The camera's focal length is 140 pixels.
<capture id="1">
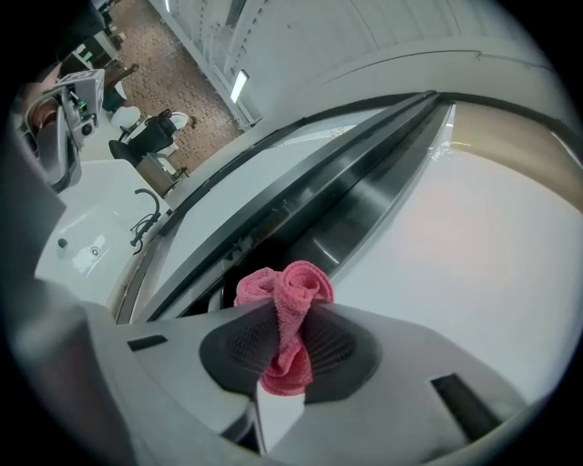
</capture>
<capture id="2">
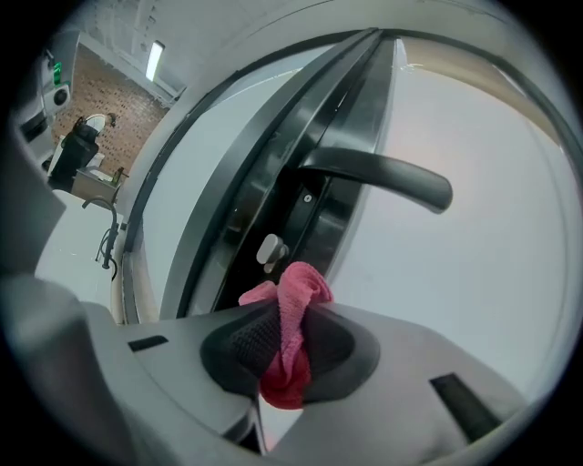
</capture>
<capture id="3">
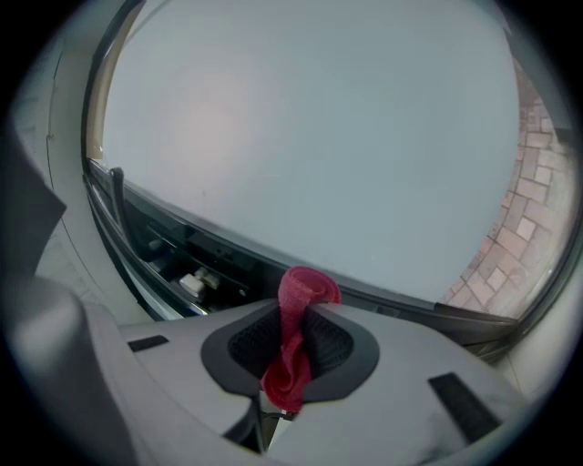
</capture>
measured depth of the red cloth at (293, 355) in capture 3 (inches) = 3.5
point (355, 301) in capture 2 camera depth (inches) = 5.4
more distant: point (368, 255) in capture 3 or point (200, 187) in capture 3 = point (200, 187) in capture 3
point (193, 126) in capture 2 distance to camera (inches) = 36.8
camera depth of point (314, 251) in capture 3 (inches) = 5.9
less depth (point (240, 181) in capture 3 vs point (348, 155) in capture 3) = point (348, 155) in capture 3
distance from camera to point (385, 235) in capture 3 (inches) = 4.9
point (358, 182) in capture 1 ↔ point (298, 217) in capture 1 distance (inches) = 4.9
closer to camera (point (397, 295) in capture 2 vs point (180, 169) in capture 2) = point (397, 295) in capture 2
